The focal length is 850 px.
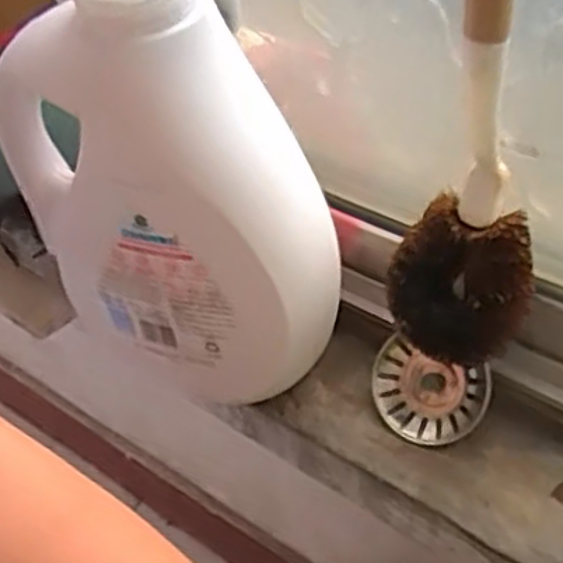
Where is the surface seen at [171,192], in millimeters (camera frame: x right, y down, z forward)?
(-56, -45, 438)

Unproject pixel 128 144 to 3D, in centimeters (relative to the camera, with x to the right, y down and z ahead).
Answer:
(-7.7, -6.8, 43.2)

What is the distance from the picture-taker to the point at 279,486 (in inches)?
39.41

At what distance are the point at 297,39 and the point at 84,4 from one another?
0.32 m

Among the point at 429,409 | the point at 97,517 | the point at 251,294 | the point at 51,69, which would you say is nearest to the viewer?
the point at 97,517

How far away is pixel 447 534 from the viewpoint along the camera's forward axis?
1.632 feet

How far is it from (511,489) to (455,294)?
0.12 meters

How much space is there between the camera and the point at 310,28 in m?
0.69

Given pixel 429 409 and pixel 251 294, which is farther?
pixel 429 409

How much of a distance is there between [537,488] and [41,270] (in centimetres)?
37.7

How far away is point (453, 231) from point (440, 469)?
0.506 feet

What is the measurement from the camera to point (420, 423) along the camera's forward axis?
0.53 m

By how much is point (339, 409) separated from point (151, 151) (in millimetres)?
219

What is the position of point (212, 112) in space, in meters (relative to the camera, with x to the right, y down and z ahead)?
(-0.034, -0.084, 0.426)

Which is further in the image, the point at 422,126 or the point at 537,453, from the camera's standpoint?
the point at 422,126

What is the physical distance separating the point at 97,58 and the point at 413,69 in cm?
31.1

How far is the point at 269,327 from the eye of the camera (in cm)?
48.6

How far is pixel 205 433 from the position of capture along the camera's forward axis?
1025mm

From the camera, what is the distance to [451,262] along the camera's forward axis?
1.521 feet

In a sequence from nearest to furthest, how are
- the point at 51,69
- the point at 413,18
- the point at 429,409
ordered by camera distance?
the point at 51,69 < the point at 429,409 < the point at 413,18

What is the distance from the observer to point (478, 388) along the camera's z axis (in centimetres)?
51.7

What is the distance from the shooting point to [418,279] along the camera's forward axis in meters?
0.48
